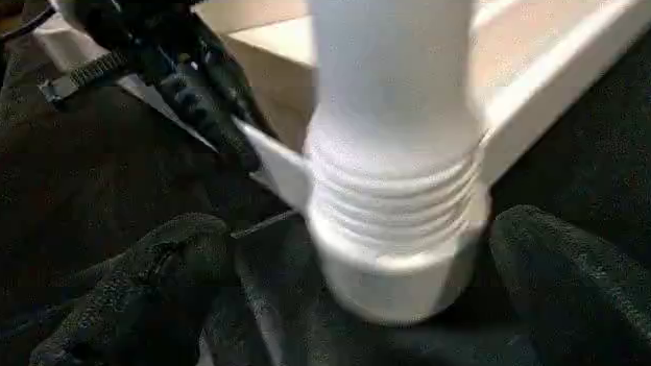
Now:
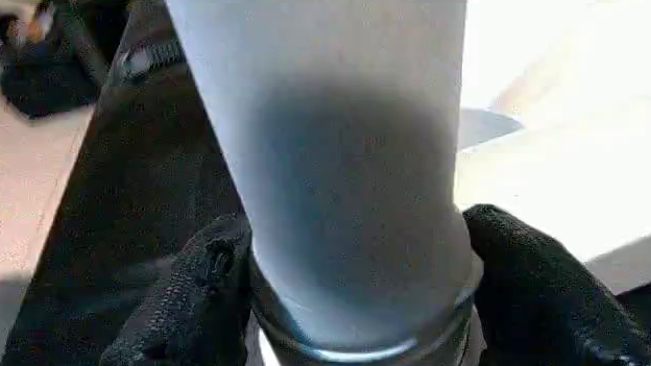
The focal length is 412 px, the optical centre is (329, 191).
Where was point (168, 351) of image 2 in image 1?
on the gripper
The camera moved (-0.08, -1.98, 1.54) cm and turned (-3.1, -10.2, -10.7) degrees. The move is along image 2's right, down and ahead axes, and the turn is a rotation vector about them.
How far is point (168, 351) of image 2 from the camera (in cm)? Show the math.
In image 1: it moves with the camera, so can't triangulate
Depth ~ 6.2 cm
